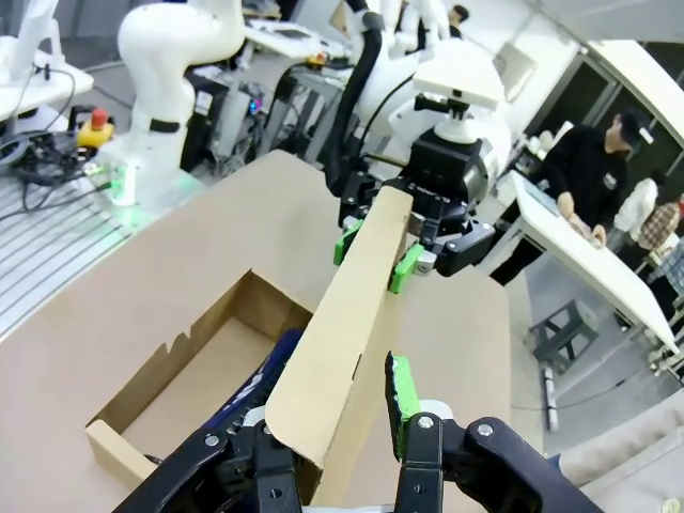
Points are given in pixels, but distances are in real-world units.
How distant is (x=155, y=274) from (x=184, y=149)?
5.799 ft

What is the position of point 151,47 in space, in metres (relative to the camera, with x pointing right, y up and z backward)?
(-0.274, 0.324, -0.450)

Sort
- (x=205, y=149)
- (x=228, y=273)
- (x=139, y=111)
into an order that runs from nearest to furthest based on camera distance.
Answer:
(x=228, y=273) → (x=139, y=111) → (x=205, y=149)

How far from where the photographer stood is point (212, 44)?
54.5 cm

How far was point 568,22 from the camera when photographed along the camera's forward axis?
13.000 feet

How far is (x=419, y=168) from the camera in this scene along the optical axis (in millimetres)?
332

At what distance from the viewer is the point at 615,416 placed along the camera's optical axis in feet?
7.107

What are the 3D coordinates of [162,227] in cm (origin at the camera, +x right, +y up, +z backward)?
(-24.9, 6.3, -50.3)

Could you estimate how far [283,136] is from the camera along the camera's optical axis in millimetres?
2301

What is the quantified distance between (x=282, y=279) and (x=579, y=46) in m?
6.284

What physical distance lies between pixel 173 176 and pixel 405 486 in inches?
29.32

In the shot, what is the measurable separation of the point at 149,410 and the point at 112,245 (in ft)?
1.295

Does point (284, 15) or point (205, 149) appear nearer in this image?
point (205, 149)

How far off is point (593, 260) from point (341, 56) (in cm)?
205.4

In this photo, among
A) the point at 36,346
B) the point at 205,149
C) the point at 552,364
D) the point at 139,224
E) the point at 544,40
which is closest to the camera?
the point at 36,346

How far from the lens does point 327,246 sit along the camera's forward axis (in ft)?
2.089

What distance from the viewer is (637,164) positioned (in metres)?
5.012

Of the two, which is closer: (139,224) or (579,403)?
(139,224)

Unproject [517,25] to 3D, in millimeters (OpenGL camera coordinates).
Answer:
(2571, 3610, -4489)

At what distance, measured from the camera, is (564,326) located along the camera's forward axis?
2.181 meters

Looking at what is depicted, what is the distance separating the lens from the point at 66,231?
0.574m

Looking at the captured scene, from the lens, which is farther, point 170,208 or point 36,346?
point 170,208

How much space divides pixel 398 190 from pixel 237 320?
0.828 ft
